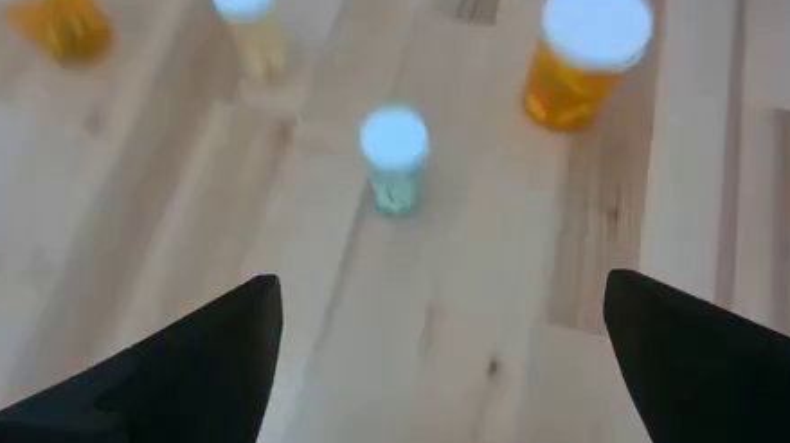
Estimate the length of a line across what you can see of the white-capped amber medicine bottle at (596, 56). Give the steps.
Physical size ≈ 3.8 cm
Edge pixels: (541, 38), (630, 67)
Size in pixels = √((630 − 541)² + (67 − 38)²) = 94 px
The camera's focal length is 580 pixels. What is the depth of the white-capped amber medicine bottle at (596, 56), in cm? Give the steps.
Depth = focal length × physical size ÷ size in pixels = 580 × 3.8 ÷ 94 = 23.4 cm
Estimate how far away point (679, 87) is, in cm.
30.8
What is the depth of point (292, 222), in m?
0.283
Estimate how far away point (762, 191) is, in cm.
28.5
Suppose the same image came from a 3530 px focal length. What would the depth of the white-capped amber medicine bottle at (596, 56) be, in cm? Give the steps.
Depth = focal length × physical size ÷ size in pixels = 3530 × 3.8 ÷ 94 = 142.7 cm
